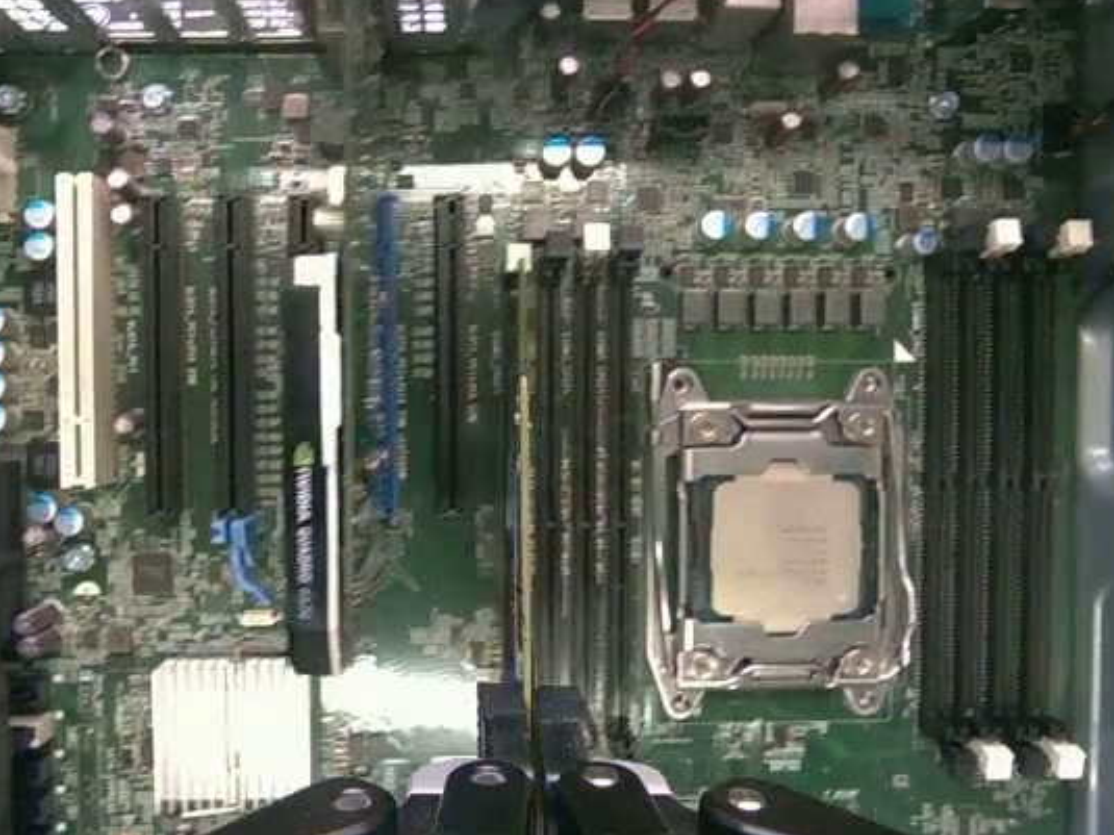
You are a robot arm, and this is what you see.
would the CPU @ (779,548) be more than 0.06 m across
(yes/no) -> no
